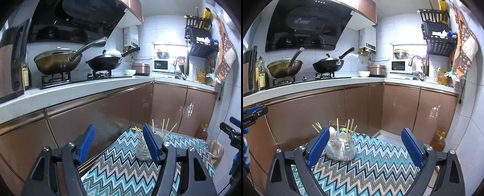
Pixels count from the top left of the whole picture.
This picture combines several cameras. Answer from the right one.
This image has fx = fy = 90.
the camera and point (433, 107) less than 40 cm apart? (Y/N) N
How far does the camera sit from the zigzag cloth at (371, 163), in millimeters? 359 mm
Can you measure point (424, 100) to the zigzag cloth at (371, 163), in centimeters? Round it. 83 cm
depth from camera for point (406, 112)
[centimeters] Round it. 101 cm
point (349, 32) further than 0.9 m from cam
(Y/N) Y
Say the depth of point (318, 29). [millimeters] 645 mm
